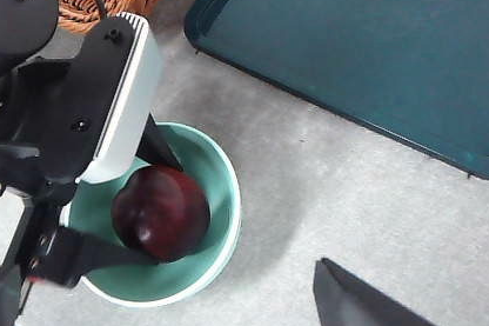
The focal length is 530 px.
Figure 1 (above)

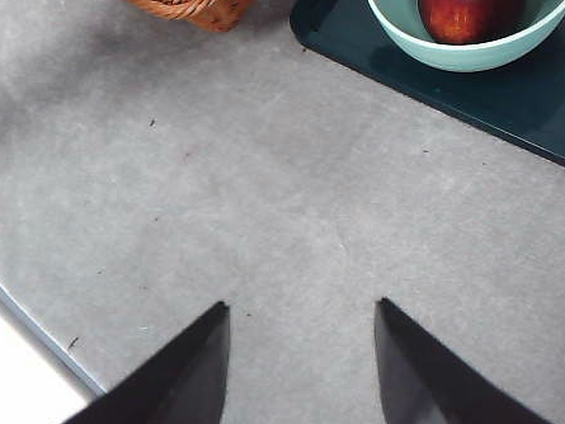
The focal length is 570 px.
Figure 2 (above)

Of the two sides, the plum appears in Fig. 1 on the left.
